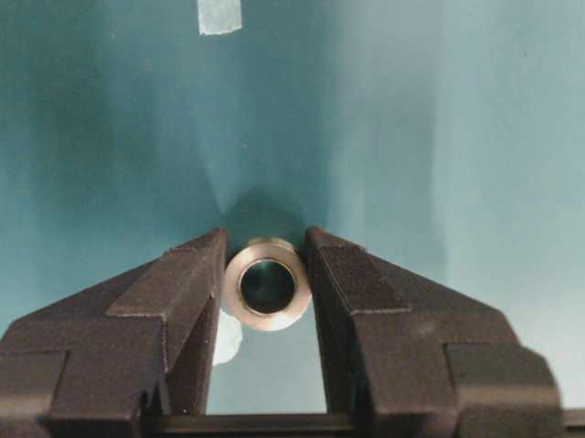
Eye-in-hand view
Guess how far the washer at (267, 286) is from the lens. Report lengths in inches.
roughly 6.0 inches

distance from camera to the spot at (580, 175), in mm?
roughly 157 millimetres

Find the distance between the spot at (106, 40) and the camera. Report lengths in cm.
roughly 14.6 centimetres

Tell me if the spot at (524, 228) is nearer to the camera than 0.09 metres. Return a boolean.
false

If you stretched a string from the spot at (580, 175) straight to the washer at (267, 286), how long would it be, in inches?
roughly 3.5 inches

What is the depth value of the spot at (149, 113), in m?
roughly 0.149 metres

